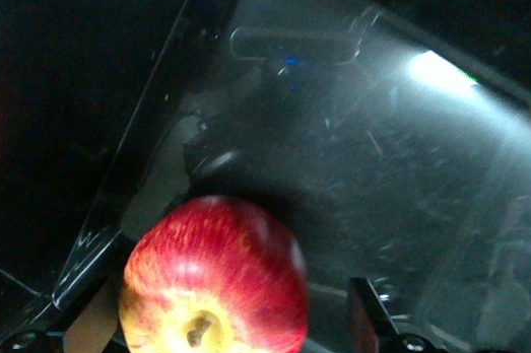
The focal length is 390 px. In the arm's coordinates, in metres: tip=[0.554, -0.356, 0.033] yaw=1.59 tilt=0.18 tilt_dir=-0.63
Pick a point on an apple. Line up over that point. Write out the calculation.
Apple: at (215, 293)
Where the gripper would land: (231, 299)
Offset right in the picture ≈ 0.000 m
Offset up in the picture ≈ 0.023 m
Picture right, in the arm's axes = (cos(yaw), sin(yaw)) = (cos(1.59), sin(1.59)) = (-0.019, 1.000)
Picture up, in the arm's axes = (-sin(yaw), cos(yaw)) = (-1.000, -0.019)
Move = offset right × picture right + offset up × picture up = 0.000 × (-0.019, 1.000) + 0.023 × (-1.000, -0.019) = (-0.023, 0.000) m
Target = tip + move = (0.554, -0.356) + (-0.023, 0.000) = (0.531, -0.356) m
Length of the move = √((-0.023)² + 0.000²) = 0.023 m
Lined up already (within 0.02 m)? 0.023 ≥ 0.02, so no
